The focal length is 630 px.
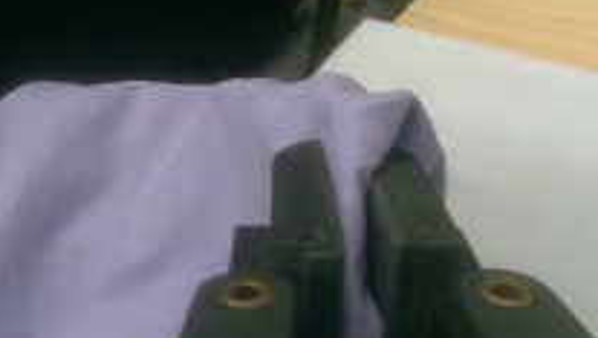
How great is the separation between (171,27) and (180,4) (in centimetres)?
5.0

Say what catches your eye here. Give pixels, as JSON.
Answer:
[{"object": "fabric", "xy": [93, 264]}]

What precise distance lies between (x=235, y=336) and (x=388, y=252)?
26 millimetres

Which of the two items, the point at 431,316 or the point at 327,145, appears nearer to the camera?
the point at 431,316

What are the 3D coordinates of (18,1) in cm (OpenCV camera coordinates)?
(-45.8, -27.4, 100.5)

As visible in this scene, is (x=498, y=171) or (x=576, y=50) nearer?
(x=498, y=171)

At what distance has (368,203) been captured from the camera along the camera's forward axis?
9.7 cm

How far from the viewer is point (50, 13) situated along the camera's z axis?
3.457ft

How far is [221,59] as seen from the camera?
144.2 cm

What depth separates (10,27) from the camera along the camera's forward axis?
1010mm

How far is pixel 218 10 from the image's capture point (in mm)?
1357

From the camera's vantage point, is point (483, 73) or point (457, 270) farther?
point (483, 73)

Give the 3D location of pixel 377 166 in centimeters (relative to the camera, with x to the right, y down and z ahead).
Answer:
(1.2, -0.1, 10.1)

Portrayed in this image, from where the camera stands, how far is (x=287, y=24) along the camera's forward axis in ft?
5.08

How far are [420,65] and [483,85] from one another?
51mm

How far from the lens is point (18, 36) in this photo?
1025mm

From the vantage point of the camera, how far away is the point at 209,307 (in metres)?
0.07

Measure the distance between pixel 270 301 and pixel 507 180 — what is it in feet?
0.97
